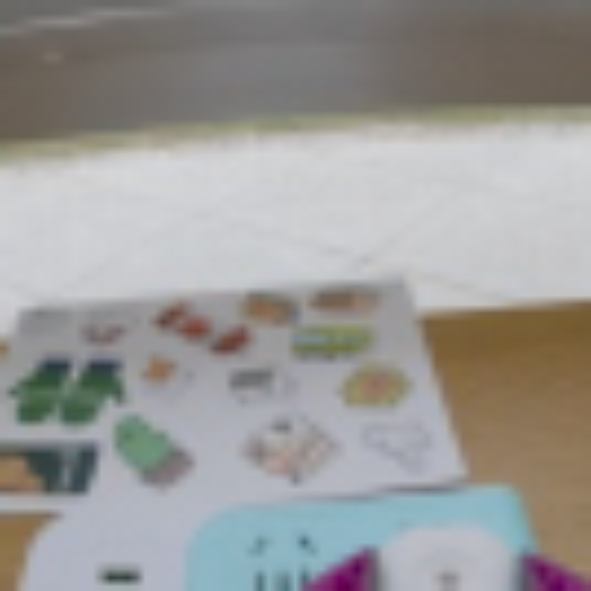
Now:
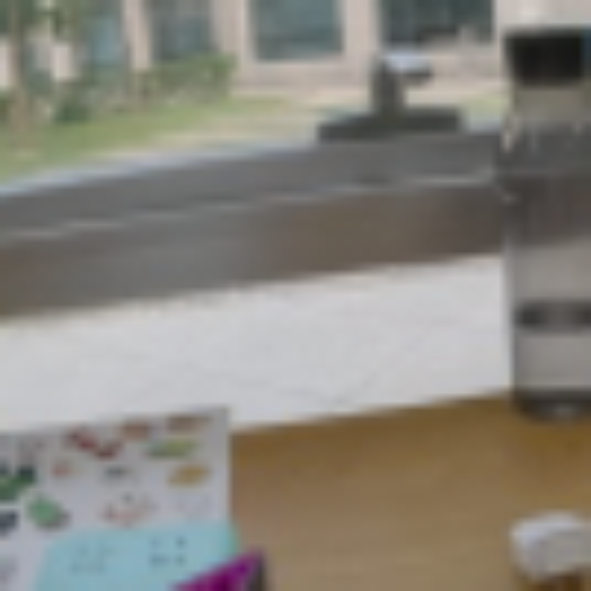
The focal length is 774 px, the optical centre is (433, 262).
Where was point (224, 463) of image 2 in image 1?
[426, 368]
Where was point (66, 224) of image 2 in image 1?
[178, 6]
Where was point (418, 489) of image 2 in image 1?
out of view
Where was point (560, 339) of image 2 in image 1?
out of view
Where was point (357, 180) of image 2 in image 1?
out of view
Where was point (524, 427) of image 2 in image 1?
out of view
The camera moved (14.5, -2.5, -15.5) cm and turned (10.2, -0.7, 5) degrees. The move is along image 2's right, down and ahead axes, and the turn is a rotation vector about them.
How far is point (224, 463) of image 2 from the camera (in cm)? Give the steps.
Match in image 1: (426, 368)
Lens distortion: too large to triangulate
Estimated depth ≈ 48.5 cm
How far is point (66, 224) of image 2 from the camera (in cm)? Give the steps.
Match in image 1: (178, 6)
Lens distortion: too large to triangulate
Estimated depth ≈ 54.6 cm
